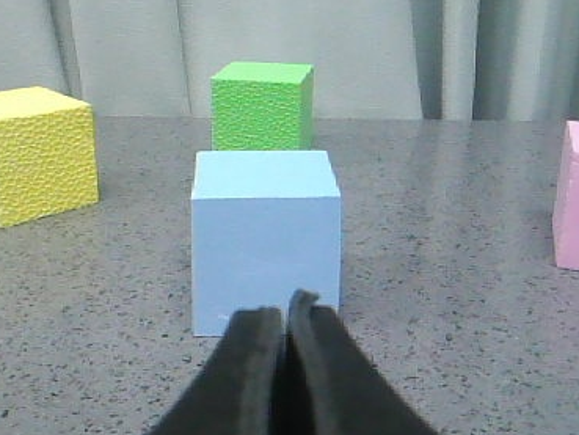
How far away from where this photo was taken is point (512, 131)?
61.3 centimetres

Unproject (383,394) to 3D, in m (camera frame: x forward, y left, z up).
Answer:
(0.091, -0.011, -0.021)

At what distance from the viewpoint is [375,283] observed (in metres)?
0.363

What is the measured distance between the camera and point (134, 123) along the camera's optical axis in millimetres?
622

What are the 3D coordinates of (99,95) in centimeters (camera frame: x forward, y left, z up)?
(63.1, 15.7, 10.1)

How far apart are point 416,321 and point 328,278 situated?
0.048m

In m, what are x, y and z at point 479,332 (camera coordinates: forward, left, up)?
(0.324, -0.079, -0.047)

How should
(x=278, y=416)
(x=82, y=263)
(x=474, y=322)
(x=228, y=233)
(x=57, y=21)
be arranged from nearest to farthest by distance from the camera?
(x=278, y=416) → (x=228, y=233) → (x=474, y=322) → (x=82, y=263) → (x=57, y=21)

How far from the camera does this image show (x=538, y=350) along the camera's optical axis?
310 millimetres

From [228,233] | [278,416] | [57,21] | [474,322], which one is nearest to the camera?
[278,416]

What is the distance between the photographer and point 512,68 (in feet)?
2.155

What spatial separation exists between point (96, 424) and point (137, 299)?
88 millimetres

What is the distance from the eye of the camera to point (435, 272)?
374 millimetres

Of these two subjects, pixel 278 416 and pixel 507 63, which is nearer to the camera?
pixel 278 416

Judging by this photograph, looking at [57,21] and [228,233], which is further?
[57,21]

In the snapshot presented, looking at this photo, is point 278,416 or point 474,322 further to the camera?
point 474,322

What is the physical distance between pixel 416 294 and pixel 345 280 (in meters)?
0.034

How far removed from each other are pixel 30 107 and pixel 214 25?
243 millimetres

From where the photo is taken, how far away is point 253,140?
51.1 cm

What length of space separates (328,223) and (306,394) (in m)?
0.206

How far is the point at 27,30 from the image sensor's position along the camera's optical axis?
611 mm

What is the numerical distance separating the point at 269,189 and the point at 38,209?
181 mm

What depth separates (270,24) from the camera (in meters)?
0.624
